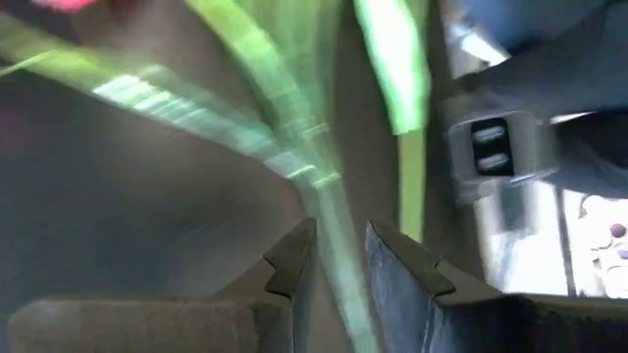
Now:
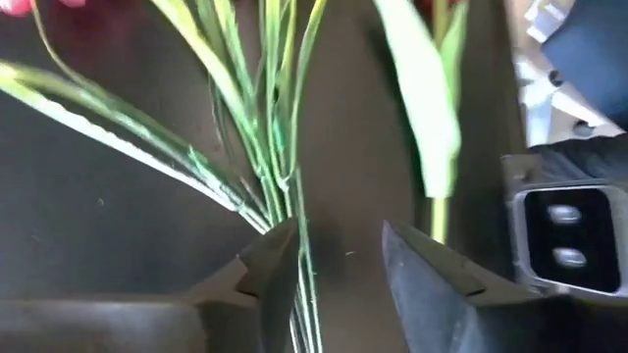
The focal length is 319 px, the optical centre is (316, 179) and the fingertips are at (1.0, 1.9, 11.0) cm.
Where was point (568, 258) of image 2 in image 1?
[487, 164]
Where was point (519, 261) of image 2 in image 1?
[457, 172]
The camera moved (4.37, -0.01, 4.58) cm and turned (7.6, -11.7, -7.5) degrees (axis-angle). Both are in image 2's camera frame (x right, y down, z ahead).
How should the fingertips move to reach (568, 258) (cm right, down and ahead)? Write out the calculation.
In image 1: (487, 164)
Lens distortion: small
With the camera's turn undone = (487, 164) rotated by (-7.6, 11.7, 7.5) degrees = (582, 238)
Shift in y = 238 − 258 = -20 px
Pixels from centre = 238 − 179 = 59 px
Depth = (focal length × move down − pixels from centre × move ahead) ÷ shift = (319 × (-0.01) − 59 × 4.58) ÷ (-20) = (-3.19 − 270.22) ÷ (-20) = -273.41 ÷ (-20) = 13.7 cm
Right of the camera ≈ 11.0 cm
Down from the camera ≈ 3.5 cm
Offset = (right, down, depth) − fingertips = (11.0, 3.5, 13.7) − (1.0, 1.9, 11.0) = (10.0, 1.6, 2.7) cm
Between the fingers? no
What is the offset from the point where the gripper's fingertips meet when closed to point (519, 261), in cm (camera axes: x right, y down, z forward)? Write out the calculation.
In image 1: (457, 172)
Lens distortion: small
With the camera's turn undone = (457, 172) rotated by (-7.6, 11.7, 7.5) degrees = (543, 242)
Shift in x = 543 − 519 = 24 px
Pixels from centre = 543 − 316 = 227 px
Depth = (focal length × move right − pixels from centre × move ahead) ÷ shift = (319 × 4.37 − 227 × 4.58) ÷ 24 = (1394.03 − 1039.66) ÷ 24 = 354.37 ÷ 24 = 14.8 cm
Right of the camera = (x − centre x) × depth ÷ focal length = (519 − 316) × 14.8 ÷ 319 = 9.4 cm
Down from the camera = (y − centre y) × depth ÷ focal length = (261 − 179) × 14.8 ÷ 319 = 3.8 cm
Offset = (right, down, depth) − fingertips = (9.4, 3.8, 14.8) − (1.0, 1.9, 11.0) = (8.4, 1.9, 3.8) cm
Between the fingers? no
